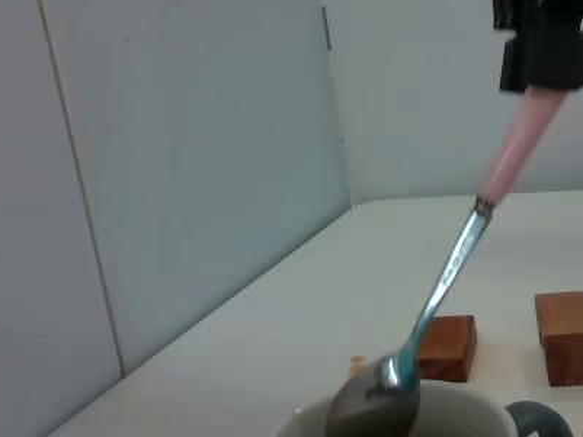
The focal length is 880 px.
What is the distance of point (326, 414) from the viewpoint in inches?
11.87

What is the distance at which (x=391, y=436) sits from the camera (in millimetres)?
298

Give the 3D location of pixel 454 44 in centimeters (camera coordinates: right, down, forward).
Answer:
(15.1, -16.3, 82.8)

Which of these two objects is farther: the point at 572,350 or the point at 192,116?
the point at 192,116

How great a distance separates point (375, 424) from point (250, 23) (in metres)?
0.508

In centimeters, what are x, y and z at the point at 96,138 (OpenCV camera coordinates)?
(-12.6, -5.2, 57.2)

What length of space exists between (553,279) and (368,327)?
0.135 m

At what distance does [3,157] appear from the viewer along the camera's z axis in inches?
19.77

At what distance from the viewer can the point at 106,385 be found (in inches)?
22.58

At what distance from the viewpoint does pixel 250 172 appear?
74.1 centimetres

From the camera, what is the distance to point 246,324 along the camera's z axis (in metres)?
0.641

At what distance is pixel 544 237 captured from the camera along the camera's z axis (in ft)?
2.325

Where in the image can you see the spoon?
(441, 291)

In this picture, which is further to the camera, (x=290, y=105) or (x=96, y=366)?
(x=290, y=105)

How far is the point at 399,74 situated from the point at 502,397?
0.454 metres

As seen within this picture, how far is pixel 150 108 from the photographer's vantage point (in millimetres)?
622

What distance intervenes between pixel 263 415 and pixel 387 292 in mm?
186
